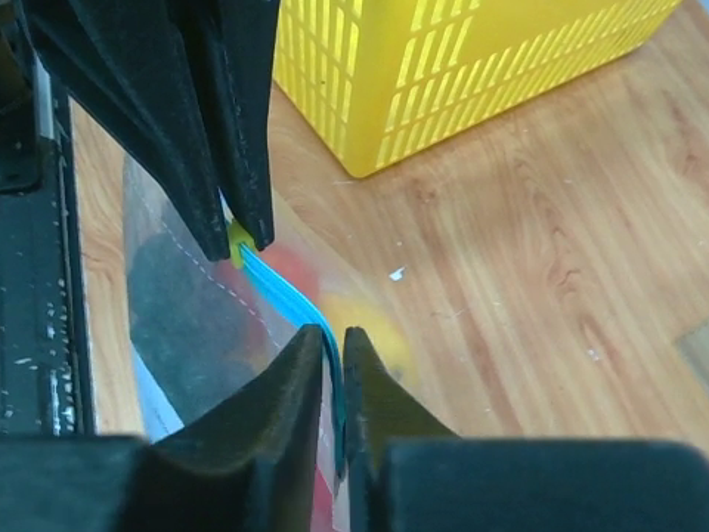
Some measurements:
Operator: Check whether the spot at (411,356) lies at a greater depth than the spot at (635,152).
[A] No
[B] Yes
Robot: A
Operator: Which is nearer to the camera, would you say: the spot at (566,226) or the spot at (271,435)?
[A] the spot at (566,226)
[B] the spot at (271,435)
Robot: B
Operator: For this image, determine the depth of the spot at (576,114).
[A] 89 centimetres
[B] 56 centimetres
Robot: B
